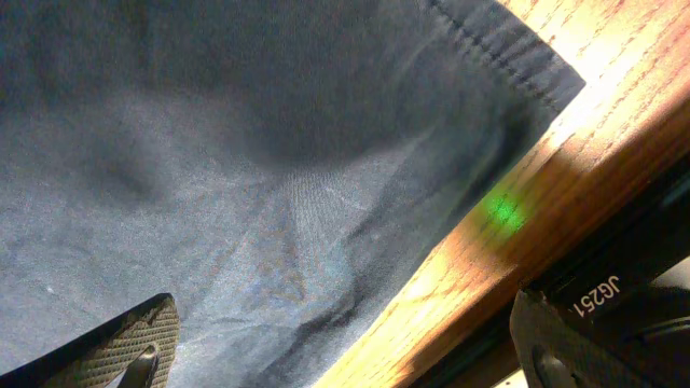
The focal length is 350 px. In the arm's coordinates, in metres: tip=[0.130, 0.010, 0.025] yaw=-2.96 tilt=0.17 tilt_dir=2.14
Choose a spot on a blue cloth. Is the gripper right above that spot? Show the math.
Blue cloth: at (254, 144)
Where the gripper would land: (334, 223)
Offset right in the picture ≈ -0.025 m
Offset up in the picture ≈ 0.033 m
Picture right, in the arm's axes = (cos(yaw), sin(yaw)) = (cos(-2.96), sin(-2.96)) = (-0.984, -0.181)
Picture up, in the arm's axes = (-sin(yaw), cos(yaw)) = (0.181, -0.984)
Move = offset right * picture right + offset up * picture up = -0.025 * (-0.984, -0.181) + 0.033 * (0.181, -0.984) = (0.031, -0.028) m
Goal = tip + move = (0.130, 0.010) + (0.031, -0.028) = (0.161, -0.018) m
Distance to move = sqrt(0.031^2 + (-0.028)^2) = 0.042 m
Lined up (within 0.02 m)? 0.042 >= 0.02, so no
